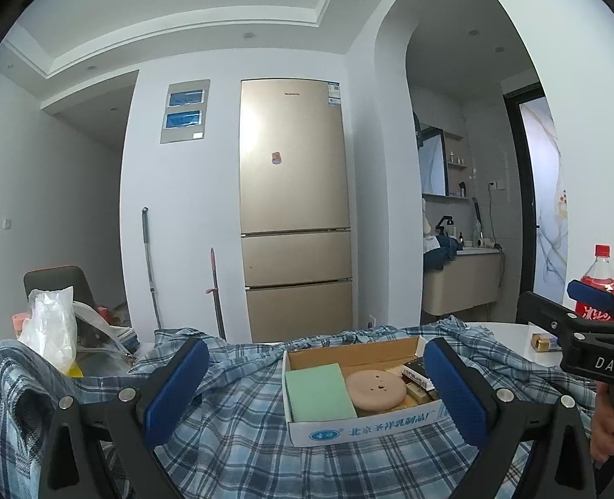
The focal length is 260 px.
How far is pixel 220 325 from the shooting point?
1330mm

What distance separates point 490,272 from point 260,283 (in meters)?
1.578

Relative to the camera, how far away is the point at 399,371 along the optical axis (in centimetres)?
32.6

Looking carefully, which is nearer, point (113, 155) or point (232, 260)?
point (232, 260)

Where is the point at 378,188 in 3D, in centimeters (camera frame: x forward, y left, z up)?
(146.7, -42.2, 36.4)

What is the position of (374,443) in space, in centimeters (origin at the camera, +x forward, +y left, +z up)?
(21.6, -7.2, -21.0)

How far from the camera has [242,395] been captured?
1.028 ft

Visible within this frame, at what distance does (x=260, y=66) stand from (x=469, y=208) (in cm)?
210.4

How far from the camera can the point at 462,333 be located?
0.399m

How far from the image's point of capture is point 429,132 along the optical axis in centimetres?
191.6

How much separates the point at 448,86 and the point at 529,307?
243.0 centimetres

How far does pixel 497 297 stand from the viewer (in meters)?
1.586

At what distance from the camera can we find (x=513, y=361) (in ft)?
0.868

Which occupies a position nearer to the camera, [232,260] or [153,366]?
[153,366]

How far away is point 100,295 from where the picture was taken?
2.456 m

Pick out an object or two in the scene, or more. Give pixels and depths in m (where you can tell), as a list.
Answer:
- green sponge (319, 393): 0.267 m
- crumpled plastic bag (52, 330)
- blue plaid shirt (242, 452): 0.204 m
- gold fridge (294, 208): 1.193 m
- black packet (416, 370): 0.288 m
- red iced tea bottle (601, 284)

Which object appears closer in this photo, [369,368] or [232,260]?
[369,368]

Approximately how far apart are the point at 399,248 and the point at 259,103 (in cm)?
107.9
